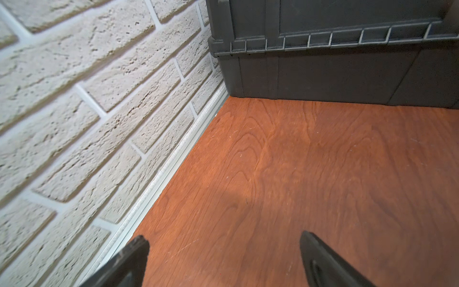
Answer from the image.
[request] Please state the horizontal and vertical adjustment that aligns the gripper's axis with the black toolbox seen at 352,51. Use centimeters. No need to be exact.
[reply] 17 right, 10 up
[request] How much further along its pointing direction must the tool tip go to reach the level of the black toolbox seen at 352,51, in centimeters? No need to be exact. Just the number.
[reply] 19
